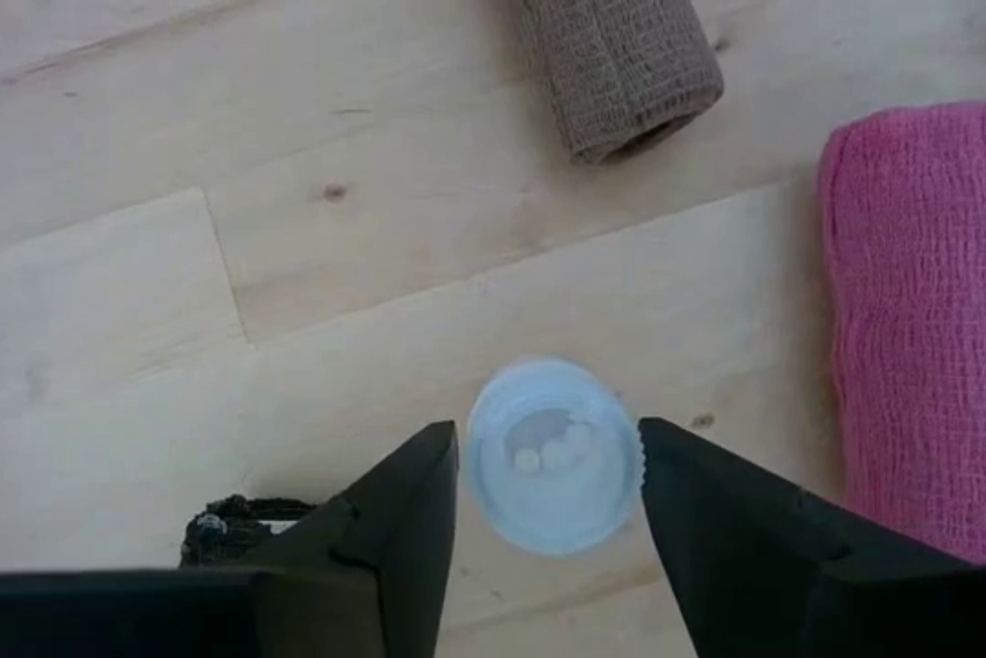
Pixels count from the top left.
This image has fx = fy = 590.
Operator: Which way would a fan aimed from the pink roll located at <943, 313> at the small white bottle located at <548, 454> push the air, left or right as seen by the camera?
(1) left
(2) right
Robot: (1) left
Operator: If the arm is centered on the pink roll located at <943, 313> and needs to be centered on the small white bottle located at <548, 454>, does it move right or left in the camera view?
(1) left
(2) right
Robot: (1) left
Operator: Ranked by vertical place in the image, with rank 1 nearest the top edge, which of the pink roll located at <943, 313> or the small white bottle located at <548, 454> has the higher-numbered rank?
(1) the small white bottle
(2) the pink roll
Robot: (1) the small white bottle
